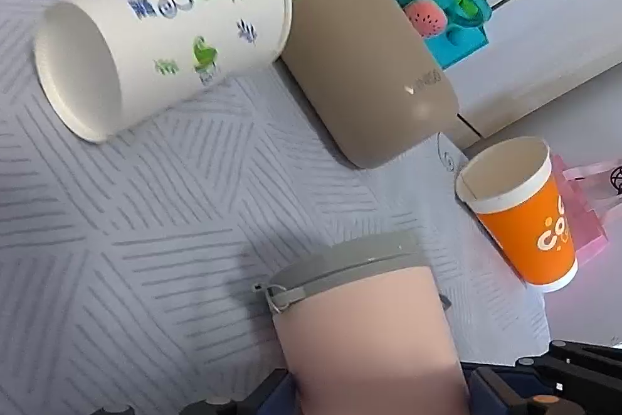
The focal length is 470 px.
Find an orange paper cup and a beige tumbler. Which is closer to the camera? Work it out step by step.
Orange paper cup: pixel (510, 186), depth ≈ 35.6 cm
Beige tumbler: pixel (360, 319), depth ≈ 14.3 cm
Depths: 14.3 < 35.6
Closer to the camera: beige tumbler
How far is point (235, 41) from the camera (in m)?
0.144
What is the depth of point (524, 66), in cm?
98.3
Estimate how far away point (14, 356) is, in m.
0.095
